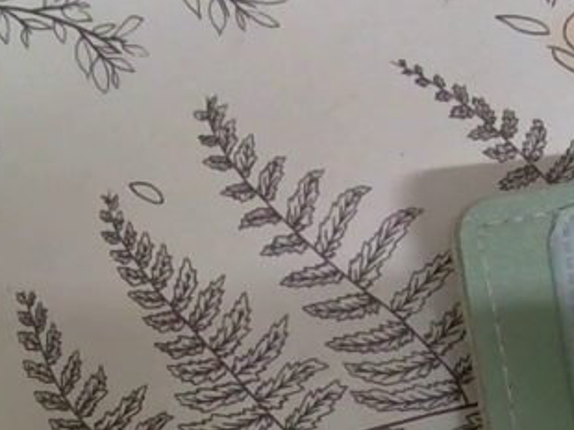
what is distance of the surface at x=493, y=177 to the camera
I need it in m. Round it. 0.10 meters
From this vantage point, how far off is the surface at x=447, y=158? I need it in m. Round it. 0.10 meters
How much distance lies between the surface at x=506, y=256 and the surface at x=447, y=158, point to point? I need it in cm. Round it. 2 centimeters
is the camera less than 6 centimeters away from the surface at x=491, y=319 Nope
